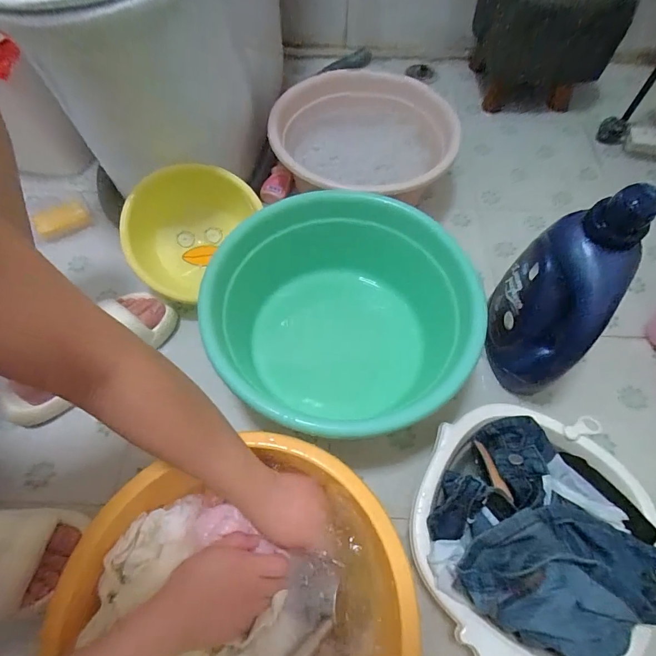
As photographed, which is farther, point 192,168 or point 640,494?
point 192,168

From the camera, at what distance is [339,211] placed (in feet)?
2.087

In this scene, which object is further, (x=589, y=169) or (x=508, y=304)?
(x=589, y=169)

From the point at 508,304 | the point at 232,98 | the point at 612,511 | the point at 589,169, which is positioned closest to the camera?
the point at 612,511

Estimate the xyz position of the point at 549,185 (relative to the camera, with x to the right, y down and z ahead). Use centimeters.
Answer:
(48.9, -31.3, 84.3)

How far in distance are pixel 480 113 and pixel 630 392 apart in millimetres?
745

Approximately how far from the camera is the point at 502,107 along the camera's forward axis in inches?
38.06

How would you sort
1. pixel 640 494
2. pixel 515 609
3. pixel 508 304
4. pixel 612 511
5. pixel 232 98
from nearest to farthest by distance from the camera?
pixel 515 609 < pixel 612 511 < pixel 640 494 < pixel 508 304 < pixel 232 98

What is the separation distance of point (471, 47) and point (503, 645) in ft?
4.212

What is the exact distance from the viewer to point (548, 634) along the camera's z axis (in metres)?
0.357

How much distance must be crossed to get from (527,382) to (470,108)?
2.592 feet

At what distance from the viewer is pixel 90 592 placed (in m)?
0.391

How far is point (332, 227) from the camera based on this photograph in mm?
659

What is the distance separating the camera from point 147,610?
0.339 metres

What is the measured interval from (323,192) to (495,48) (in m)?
0.681

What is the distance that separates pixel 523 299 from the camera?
1.772 feet

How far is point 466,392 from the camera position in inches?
24.75

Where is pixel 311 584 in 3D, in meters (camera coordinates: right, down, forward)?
(-0.019, 0.282, 0.420)

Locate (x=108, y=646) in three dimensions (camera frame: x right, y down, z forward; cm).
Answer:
(-17.7, 25.6, 30.8)

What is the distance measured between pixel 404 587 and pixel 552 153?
95.4 cm

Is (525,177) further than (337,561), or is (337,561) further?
(525,177)

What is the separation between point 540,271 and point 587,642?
402 millimetres

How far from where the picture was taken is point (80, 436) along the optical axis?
580mm
